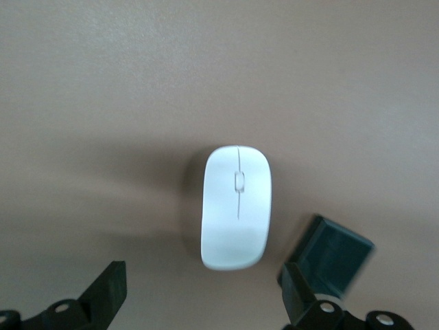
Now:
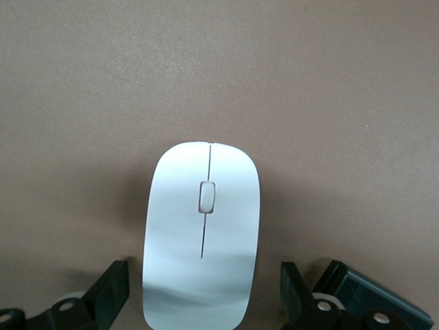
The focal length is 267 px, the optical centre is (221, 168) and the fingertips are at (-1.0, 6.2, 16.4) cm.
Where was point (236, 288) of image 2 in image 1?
[258, 237]
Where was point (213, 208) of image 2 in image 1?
[244, 189]
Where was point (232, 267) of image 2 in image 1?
[256, 224]
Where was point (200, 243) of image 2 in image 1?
[237, 210]
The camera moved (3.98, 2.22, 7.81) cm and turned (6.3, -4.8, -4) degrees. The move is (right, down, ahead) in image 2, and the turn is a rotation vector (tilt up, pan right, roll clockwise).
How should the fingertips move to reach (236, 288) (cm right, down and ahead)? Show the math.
Match in image 1: (258, 237)
Lens distortion: small
Without the rotation = (258, 237) rotated by (-6.3, 4.8, 4) degrees = (277, 274)
Disparity in x = 277 - 236 = 41 px
Pixels from centre = 277 - 221 = 56 px
Depth = (focal length * move right - pixels from centre * move ahead) / disparity = (267 * 3.98 - 56 * 7.81) / 41 = (1062.66 - 437.36) / 41 = 625.3 / 41 = 15.3 cm
Right of the camera = (x - centre x) * depth / focal length = (236 - 221) * 15.3 / 267 = 0.9 cm
Down from the camera = (y - centre y) * depth / focal length = (288 - 168) * 15.3 / 267 = 6.9 cm
Offset = (right, down, depth) - fingertips = (0.9, 6.9, 15.3) - (-1.0, 6.2, 16.4) = (1.9, 0.7, -1.1) cm
If I closed now, would that point be between the fingertips? yes
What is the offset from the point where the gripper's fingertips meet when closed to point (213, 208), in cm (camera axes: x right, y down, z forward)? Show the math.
Match in image 1: (244, 189)
Lens distortion: small
Without the rotation = (244, 189) rotated by (-6.3, 4.8, 4) degrees = (265, 222)
Disparity in x = 265 - 213 = 52 px
Pixels from centre = 265 - 221 = 44 px
Depth = (focal length * move right - pixels from centre * move ahead) / disparity = (267 * 3.98 - 44 * 7.81) / 52 = (1062.66 - 343.64) / 52 = 719.02 / 52 = 13.8 cm
Right of the camera = (x - centre x) * depth / focal length = (213 - 221) * 13.8 / 267 = -0.4 cm
Down from the camera = (y - centre y) * depth / focal length = (208 - 168) * 13.8 / 267 = 2.1 cm
Offset = (right, down, depth) - fingertips = (-0.4, 2.1, 13.8) - (-1.0, 6.2, 16.4) = (0.6, -4.1, -2.6) cm
If I closed now, would that point be between the fingertips? no
